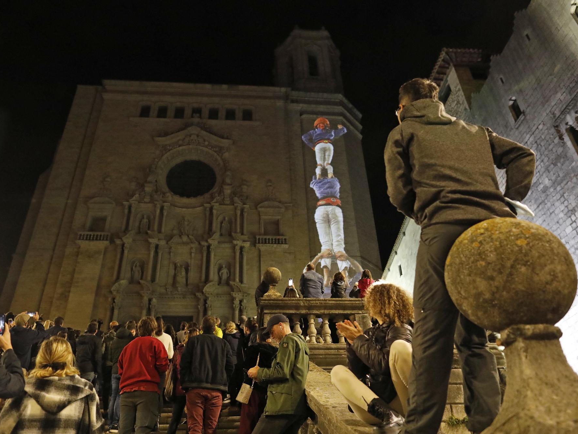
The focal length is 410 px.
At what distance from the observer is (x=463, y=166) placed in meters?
2.25

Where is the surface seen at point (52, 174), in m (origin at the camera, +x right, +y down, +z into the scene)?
(-14.06, -2.51, 24.54)

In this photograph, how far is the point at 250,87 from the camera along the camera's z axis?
29.0m

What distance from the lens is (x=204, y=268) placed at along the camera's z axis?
73.7ft

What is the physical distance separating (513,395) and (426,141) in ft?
4.59

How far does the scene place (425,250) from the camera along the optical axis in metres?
2.18

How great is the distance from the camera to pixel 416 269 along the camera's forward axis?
2.27 metres

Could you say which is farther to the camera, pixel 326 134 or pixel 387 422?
pixel 326 134

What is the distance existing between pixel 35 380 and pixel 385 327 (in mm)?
2616

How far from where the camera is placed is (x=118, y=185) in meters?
24.3

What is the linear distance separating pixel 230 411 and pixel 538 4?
43.7ft

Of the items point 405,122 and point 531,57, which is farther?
point 531,57

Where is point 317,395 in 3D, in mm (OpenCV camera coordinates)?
(252, 1568, 3606)

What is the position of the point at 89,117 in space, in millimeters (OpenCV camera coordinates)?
(-13104, -6559, 27083)

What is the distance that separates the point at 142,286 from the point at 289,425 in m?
19.6

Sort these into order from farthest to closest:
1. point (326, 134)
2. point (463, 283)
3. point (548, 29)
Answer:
point (326, 134) → point (548, 29) → point (463, 283)

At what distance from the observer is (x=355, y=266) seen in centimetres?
2180

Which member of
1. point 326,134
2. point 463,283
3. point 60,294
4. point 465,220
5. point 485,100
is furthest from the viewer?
point 326,134

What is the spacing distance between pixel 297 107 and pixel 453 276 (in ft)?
92.9

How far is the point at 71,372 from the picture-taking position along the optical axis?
320 centimetres

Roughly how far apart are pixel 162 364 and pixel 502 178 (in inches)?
486

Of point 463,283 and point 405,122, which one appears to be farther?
point 405,122

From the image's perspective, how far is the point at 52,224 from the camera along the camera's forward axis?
23.0 metres
